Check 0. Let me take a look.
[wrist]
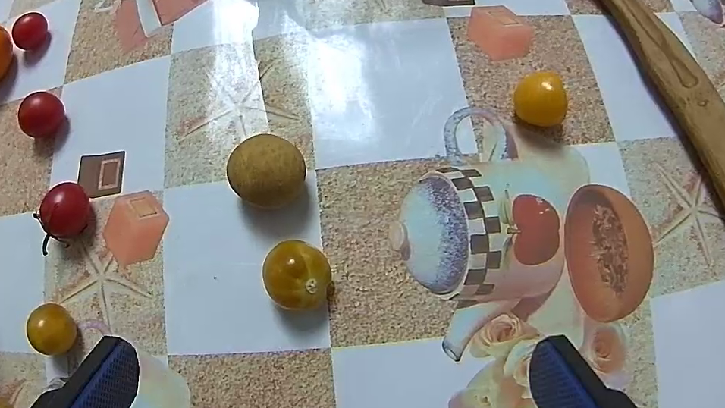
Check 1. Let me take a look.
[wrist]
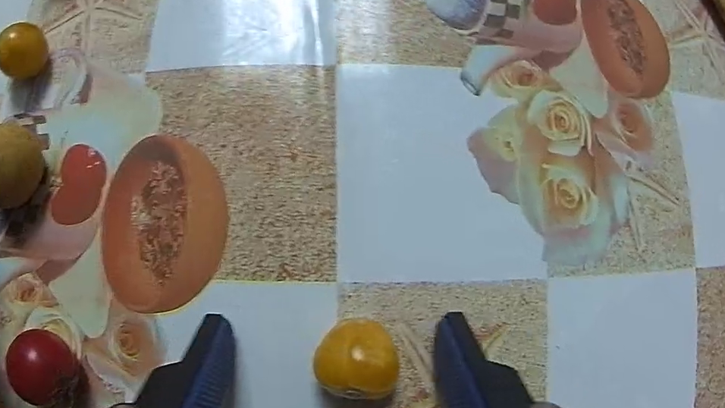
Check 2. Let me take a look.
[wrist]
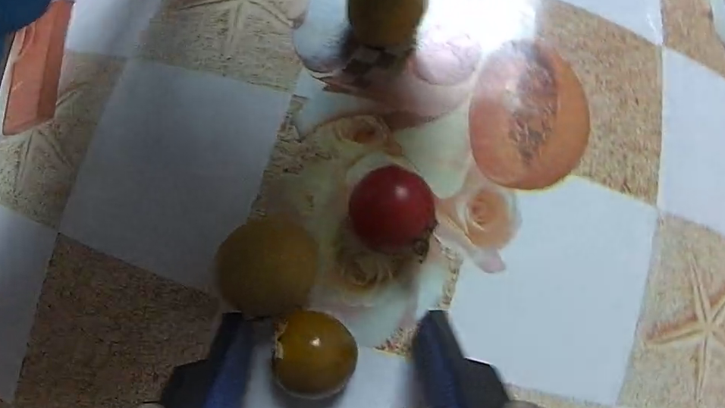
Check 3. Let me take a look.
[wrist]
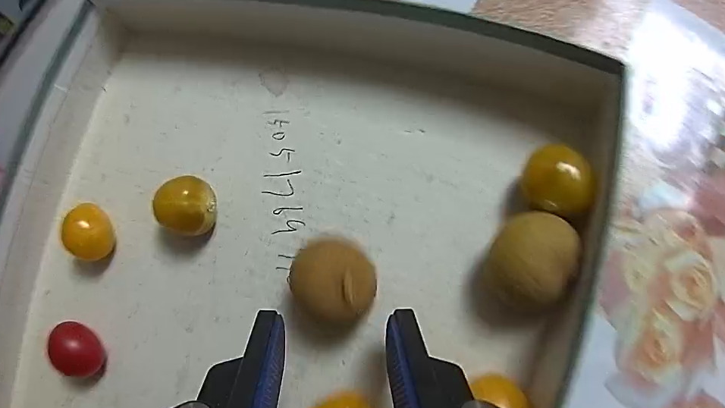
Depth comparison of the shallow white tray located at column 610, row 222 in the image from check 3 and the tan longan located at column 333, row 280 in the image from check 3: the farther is the tan longan.
